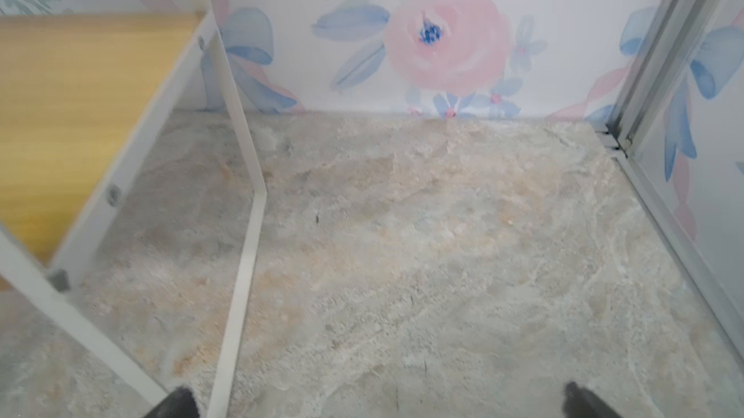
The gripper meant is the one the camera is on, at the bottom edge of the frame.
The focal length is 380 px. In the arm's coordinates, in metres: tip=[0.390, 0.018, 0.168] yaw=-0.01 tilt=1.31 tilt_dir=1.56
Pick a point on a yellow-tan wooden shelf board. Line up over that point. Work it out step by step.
Yellow-tan wooden shelf board: pixel (24, 95)
Where the gripper would land: below the image
Offset right in the image ≈ -0.169 m
Offset up in the image ≈ 0.132 m
Image right, in the arm's axes = (cos(yaw), sin(yaw)) = (cos(-0.01), sin(-0.01)) = (1.000, -0.010)
Image up, in the arm's axes = (-sin(yaw), cos(yaw)) = (0.010, 1.000)
Move = offset right × image right + offset up × image up = -0.169 × (1.000, -0.010) + 0.132 × (0.010, 1.000) = (-0.168, 0.134) m
Target = tip + move = (0.390, 0.018) + (-0.168, 0.134) = (0.222, 0.152) m
Length of the move = √((-0.168)² + 0.134²) = 0.215 m
Lined up before moving (within 0.02 m)? 0.215 ≥ 0.02, so no
